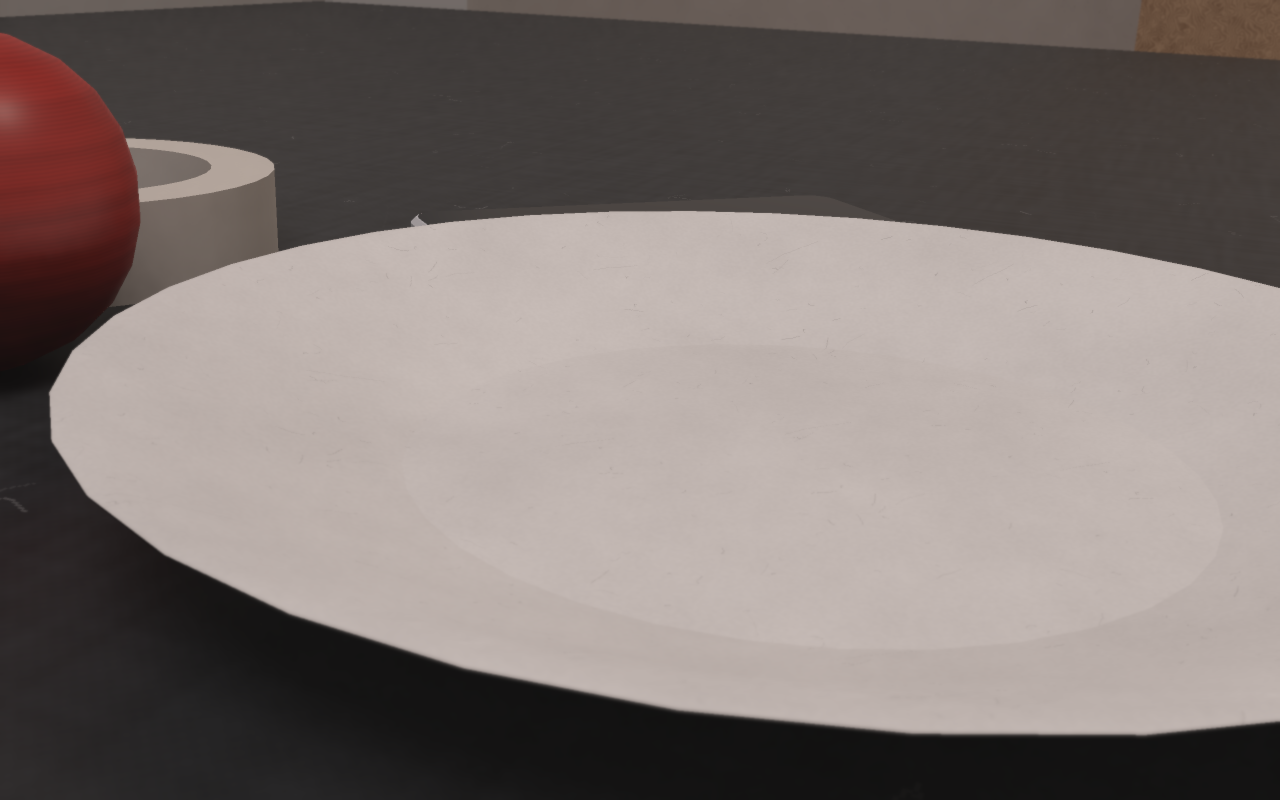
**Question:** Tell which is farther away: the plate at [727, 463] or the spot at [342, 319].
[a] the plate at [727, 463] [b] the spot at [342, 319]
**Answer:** [b]

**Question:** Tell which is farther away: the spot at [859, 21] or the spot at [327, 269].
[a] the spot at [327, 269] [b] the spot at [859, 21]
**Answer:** [b]

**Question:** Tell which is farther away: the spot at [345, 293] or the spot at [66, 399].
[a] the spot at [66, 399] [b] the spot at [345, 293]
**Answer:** [b]

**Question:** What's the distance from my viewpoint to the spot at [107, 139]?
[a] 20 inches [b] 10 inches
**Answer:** [b]

